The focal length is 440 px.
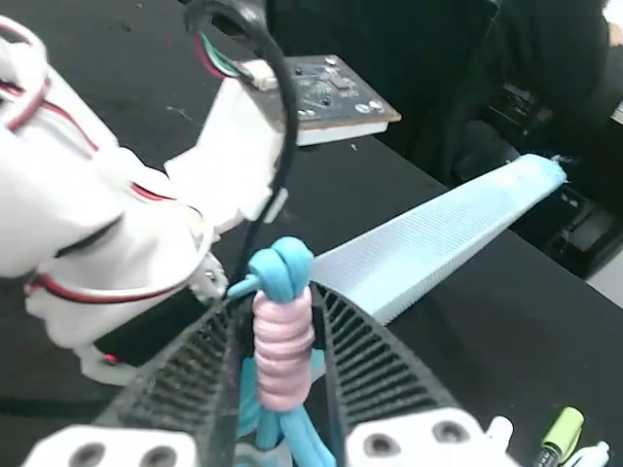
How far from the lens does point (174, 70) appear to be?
45.4cm

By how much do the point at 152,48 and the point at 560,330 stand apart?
0.472 meters

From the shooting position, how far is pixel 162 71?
1.452 ft

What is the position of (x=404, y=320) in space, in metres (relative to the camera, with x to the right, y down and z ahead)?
(0.067, 0.062, 0.304)

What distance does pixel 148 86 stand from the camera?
0.414 metres

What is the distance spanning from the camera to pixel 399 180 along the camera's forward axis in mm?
440

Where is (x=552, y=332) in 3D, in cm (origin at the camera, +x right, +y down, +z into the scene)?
(19.3, 8.1, 34.9)

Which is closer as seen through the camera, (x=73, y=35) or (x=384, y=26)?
(x=73, y=35)

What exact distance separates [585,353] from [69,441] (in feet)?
1.238

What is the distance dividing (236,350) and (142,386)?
0.024 m

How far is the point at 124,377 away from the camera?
21.4 cm

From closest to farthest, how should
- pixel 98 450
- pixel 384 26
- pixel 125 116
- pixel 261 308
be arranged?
1. pixel 98 450
2. pixel 261 308
3. pixel 125 116
4. pixel 384 26

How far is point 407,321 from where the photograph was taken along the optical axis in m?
0.304

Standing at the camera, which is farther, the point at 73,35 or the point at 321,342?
the point at 73,35

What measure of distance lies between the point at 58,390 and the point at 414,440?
0.604 ft

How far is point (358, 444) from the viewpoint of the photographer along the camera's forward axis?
7.3 cm

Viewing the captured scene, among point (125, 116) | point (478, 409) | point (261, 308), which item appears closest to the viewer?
point (261, 308)

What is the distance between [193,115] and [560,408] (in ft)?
1.212

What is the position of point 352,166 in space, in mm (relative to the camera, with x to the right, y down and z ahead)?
(45, -61, 429)

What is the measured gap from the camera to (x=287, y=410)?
0.374ft

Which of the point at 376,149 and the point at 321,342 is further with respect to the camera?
the point at 376,149

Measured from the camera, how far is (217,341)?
0.336 feet
